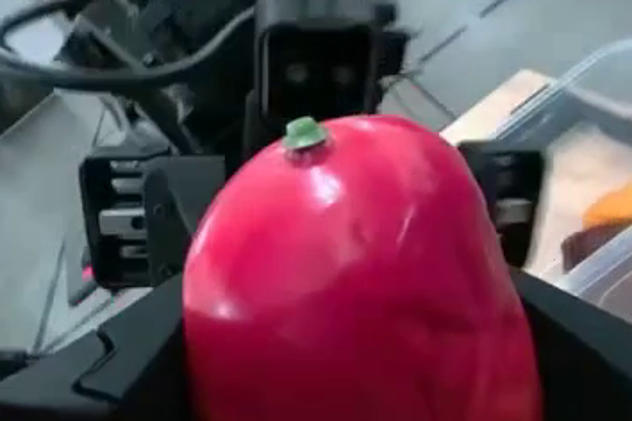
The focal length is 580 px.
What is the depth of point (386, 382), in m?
0.071
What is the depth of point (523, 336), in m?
0.079
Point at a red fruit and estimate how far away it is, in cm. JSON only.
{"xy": [361, 352], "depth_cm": 7.1}
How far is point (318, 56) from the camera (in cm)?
22.7
